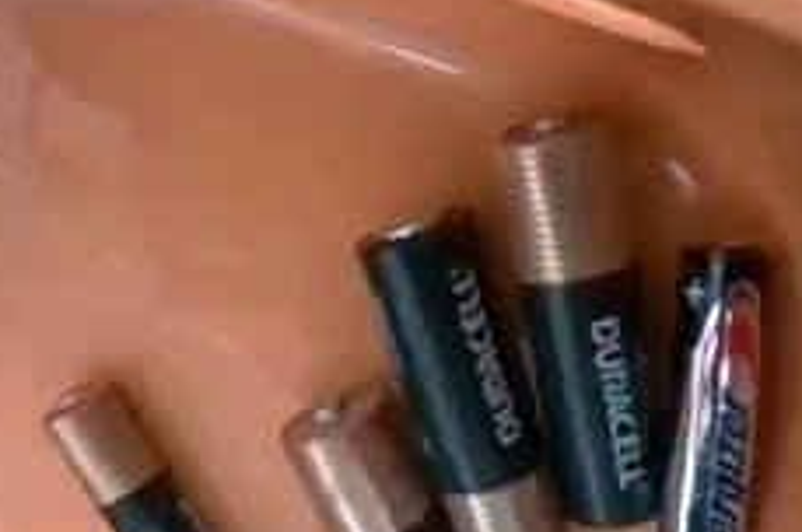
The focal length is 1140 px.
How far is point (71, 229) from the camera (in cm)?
14.4
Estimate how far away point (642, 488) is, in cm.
14.0
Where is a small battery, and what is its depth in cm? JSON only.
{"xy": [92, 425], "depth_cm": 14.6}
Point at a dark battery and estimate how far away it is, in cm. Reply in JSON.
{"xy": [558, 173], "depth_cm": 12.4}
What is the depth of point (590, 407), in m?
0.135
